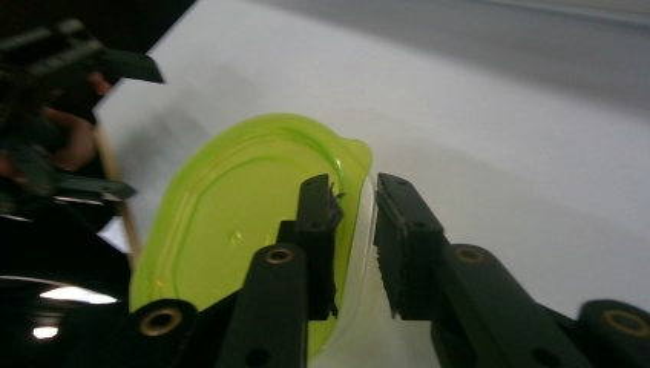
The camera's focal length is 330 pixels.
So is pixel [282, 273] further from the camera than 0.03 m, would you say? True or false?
True.
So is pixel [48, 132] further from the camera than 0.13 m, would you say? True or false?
True.
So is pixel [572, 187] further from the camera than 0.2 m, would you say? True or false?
False.
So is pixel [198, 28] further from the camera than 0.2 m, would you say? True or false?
True.
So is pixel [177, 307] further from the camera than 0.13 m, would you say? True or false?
False.
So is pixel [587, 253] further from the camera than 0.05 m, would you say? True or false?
True.
